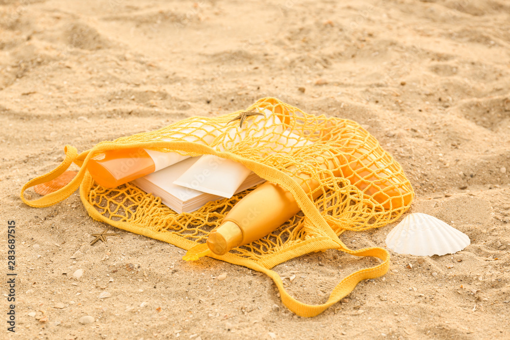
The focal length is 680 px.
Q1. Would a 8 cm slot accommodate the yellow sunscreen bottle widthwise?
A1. yes

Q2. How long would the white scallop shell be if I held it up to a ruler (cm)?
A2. Taking its longest dimension, the white scallop shell measures about 9.6 cm.

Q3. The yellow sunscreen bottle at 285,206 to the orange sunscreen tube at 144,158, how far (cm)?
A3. The Euclidean distance from the yellow sunscreen bottle at 285,206 to the orange sunscreen tube at 144,158 measures 19.0 cm.

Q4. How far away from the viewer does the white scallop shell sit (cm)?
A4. The distance between the camera and the white scallop shell comes out to 79.9 cm.

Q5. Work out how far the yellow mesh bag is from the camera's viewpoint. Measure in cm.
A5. The estimated depth of the yellow mesh bag from the camera is 85.5 cm.

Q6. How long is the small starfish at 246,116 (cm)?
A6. Tip to tip, the small starfish at 246,116 measures about 4.7 cm.

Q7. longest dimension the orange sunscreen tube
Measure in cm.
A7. The longest measurement of the orange sunscreen tube is around 16.6 cm.

